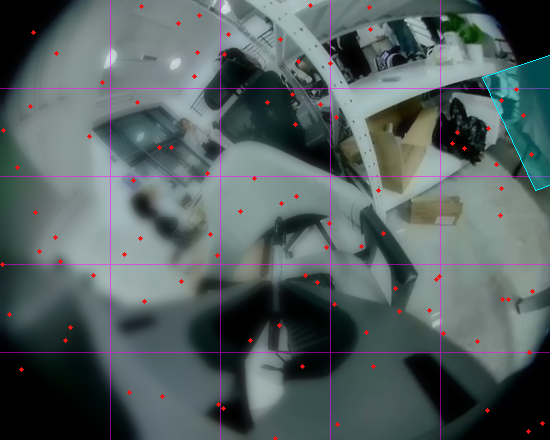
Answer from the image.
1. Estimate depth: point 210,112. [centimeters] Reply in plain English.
The depth is 449.0 cm.
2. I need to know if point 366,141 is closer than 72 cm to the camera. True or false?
true
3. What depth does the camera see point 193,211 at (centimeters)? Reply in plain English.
The camera is 198.1 cm from point 193,211.
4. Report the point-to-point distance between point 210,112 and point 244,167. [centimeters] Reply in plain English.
approx 685.1 cm
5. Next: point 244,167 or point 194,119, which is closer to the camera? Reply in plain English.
It's point 244,167.
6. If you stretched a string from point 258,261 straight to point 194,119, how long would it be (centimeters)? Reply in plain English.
roughly 661.0 cm
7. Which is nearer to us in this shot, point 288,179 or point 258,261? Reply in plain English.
The closer one is point 288,179.
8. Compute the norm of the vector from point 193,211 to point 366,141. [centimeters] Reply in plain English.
They're about 236.4 cm apart.
